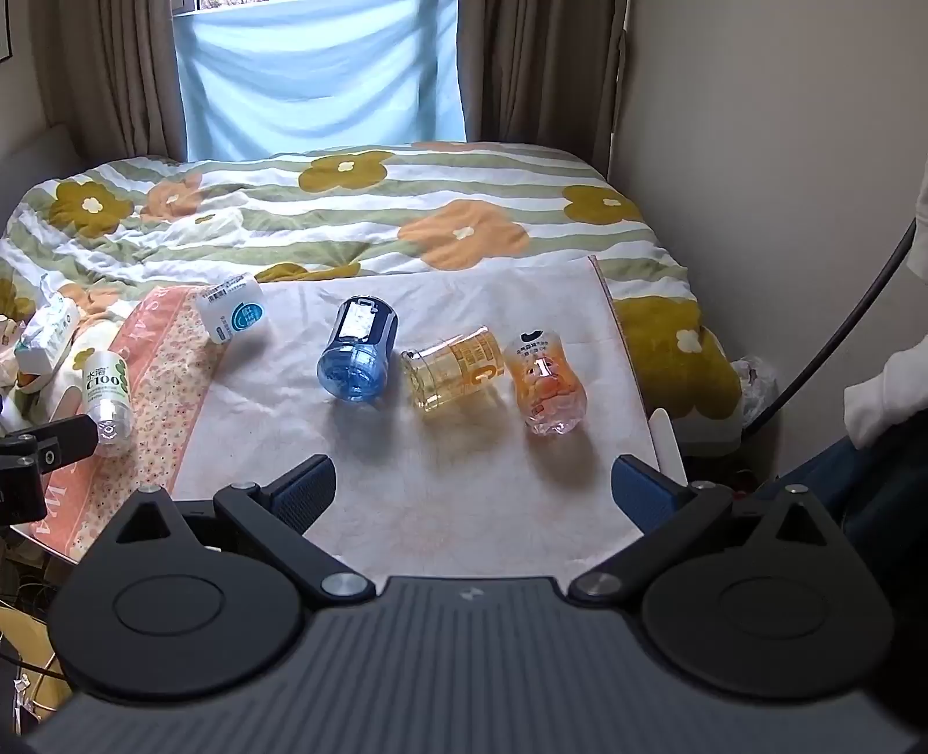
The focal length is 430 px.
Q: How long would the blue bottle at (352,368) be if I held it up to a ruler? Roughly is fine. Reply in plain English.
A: Maybe 100 millimetres.
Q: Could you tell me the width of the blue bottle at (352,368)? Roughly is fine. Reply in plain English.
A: Around 56 millimetres, I'd say.
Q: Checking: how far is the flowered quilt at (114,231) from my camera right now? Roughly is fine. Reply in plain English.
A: That's 910 millimetres.
